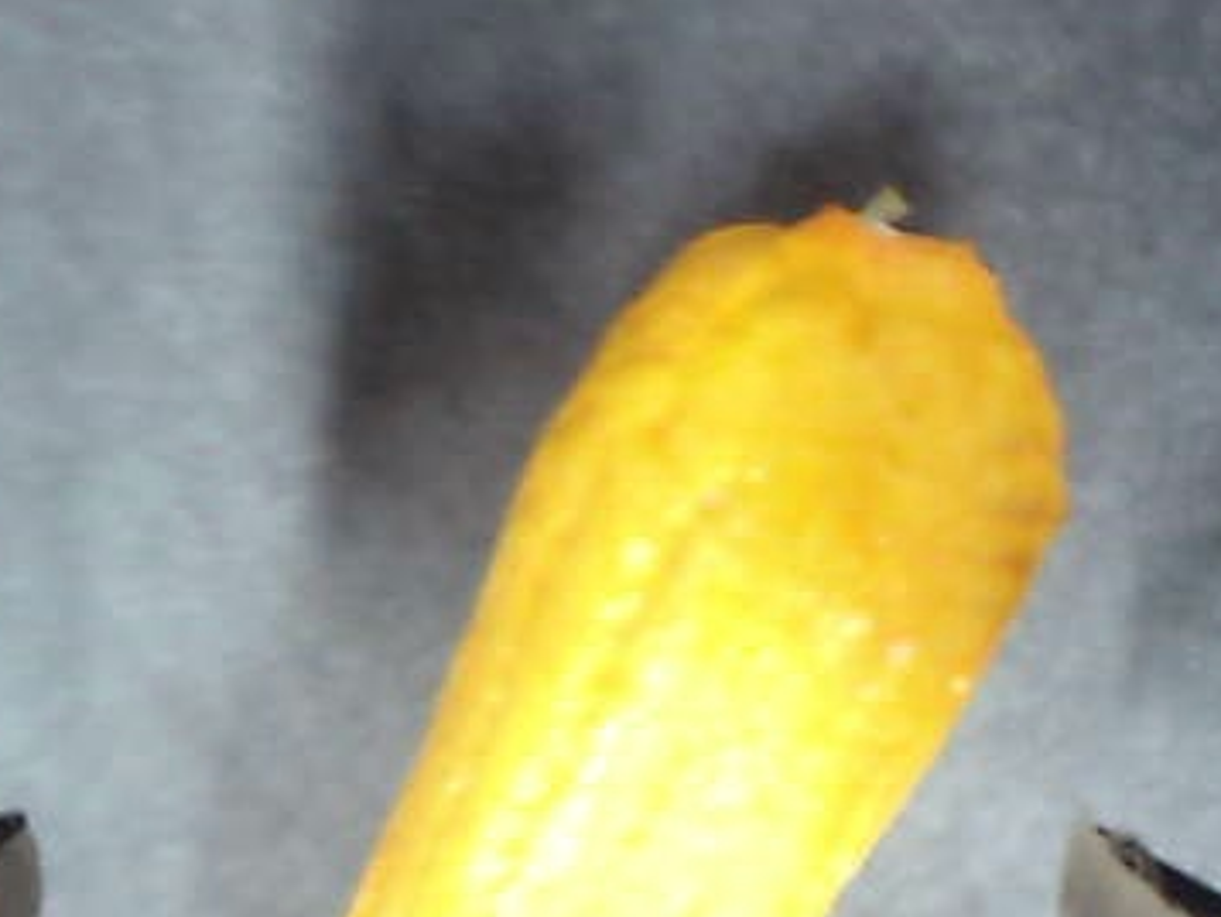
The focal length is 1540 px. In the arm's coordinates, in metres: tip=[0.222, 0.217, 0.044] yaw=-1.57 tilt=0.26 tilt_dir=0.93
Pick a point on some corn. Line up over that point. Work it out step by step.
Corn: at (668, 792)
Spot straight below the gripper: (576, 857)
Offset right in the image ≈ 0.009 m
Offset up in the image ≈ 0.009 m
Image right, in the arm's axes = (cos(yaw), sin(yaw)) = (cos(-1.57), sin(-1.57)) = (0.001, -1.000)
Image up, in the arm's axes = (-sin(yaw), cos(yaw)) = (1.000, 0.001)
Move = offset right · image right + offset up · image up = 0.009 · (0.001, -1.000) + 0.009 · (1.000, 0.001) = (0.009, -0.009) m
Target = tip + move = (0.222, 0.217) + (0.009, -0.009) = (0.231, 0.208) m
Distance to move = √(0.009² + (-0.009)²) = 0.013 m
Lined up before the move (within 0.02 m)? 0.013 < 0.02, so yes
